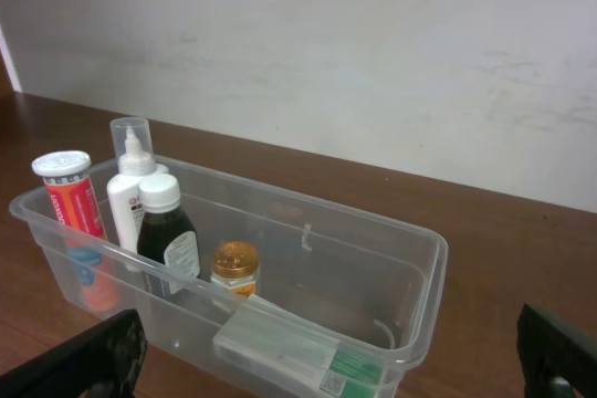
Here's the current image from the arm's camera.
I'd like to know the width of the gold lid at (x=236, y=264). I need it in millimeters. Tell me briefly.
My estimate is 38 mm.
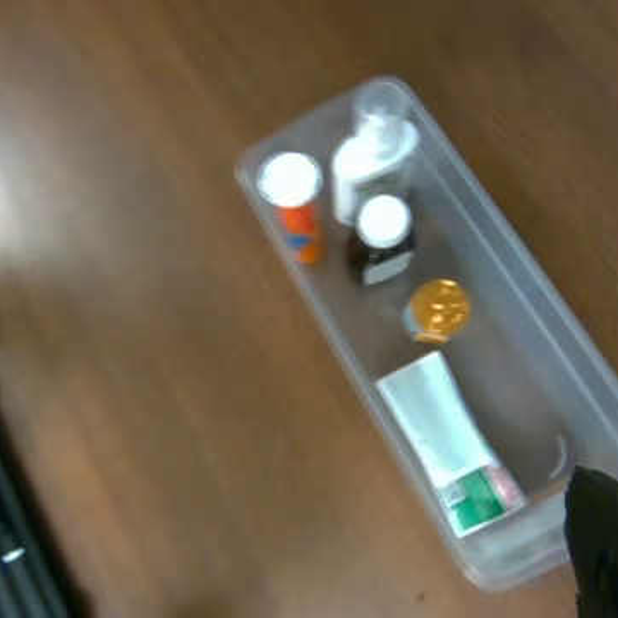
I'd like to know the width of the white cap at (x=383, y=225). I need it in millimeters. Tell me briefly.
My estimate is 33 mm.
